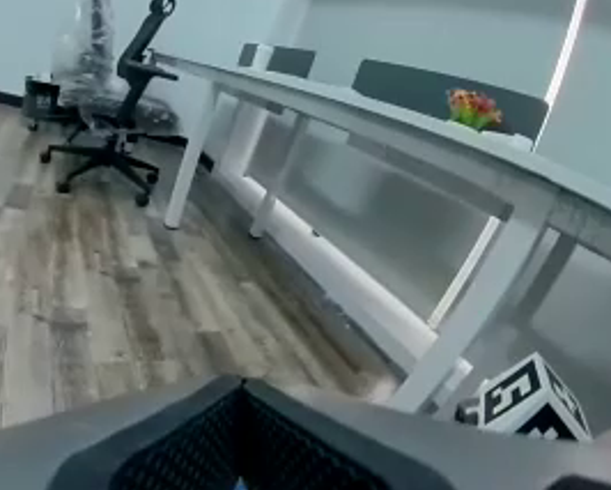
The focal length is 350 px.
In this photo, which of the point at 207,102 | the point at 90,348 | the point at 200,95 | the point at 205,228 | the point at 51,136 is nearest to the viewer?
the point at 90,348

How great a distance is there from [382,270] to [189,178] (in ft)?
3.285

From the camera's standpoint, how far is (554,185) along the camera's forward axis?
450 millimetres

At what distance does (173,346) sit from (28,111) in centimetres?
229.4

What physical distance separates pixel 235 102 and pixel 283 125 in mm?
503

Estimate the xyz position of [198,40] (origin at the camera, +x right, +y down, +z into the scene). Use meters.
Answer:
(-0.862, -1.739, 2.547)

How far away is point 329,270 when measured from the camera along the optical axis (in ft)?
5.782

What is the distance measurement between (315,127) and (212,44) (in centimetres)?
140.7

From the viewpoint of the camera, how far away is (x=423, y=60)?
1.546m

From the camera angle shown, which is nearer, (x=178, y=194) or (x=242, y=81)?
(x=242, y=81)

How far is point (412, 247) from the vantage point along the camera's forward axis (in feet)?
5.246

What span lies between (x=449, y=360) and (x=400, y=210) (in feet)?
3.819

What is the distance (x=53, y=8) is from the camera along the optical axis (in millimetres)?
1793

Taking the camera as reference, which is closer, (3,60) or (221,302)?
(221,302)

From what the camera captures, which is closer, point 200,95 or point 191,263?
point 191,263

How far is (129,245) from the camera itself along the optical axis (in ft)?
3.978

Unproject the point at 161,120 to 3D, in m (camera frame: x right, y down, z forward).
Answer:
(-0.648, -0.570, 1.434)

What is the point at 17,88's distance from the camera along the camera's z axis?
1.927 meters

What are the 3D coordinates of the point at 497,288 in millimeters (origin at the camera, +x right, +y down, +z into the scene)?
(296, 70, 520)

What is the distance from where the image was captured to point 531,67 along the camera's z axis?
119.3 cm

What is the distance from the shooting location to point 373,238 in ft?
5.759

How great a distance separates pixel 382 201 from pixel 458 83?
732mm

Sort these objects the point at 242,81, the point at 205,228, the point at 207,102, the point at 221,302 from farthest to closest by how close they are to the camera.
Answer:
the point at 205,228, the point at 207,102, the point at 221,302, the point at 242,81
